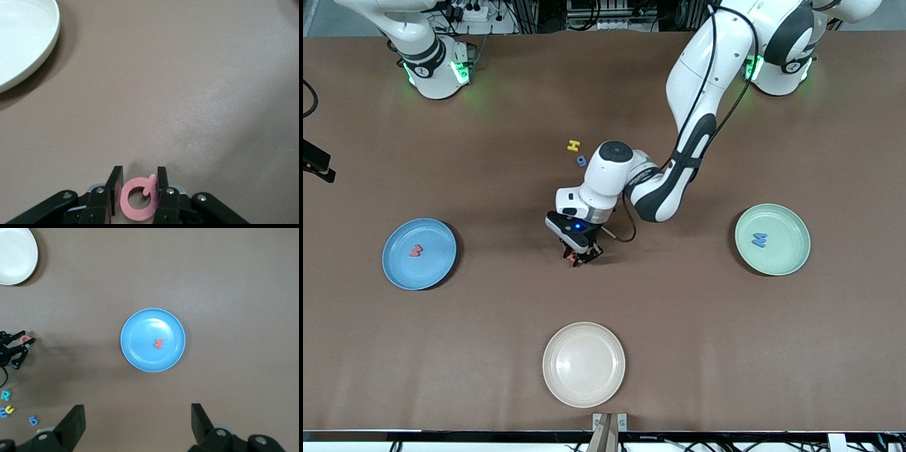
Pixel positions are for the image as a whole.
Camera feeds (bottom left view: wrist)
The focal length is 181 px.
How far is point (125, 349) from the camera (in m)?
0.56
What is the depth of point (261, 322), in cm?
55.1
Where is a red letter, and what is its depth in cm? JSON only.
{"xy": [160, 344], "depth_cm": 56.6}
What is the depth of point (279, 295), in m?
0.54
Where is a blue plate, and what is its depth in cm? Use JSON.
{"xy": [140, 333], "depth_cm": 56.6}
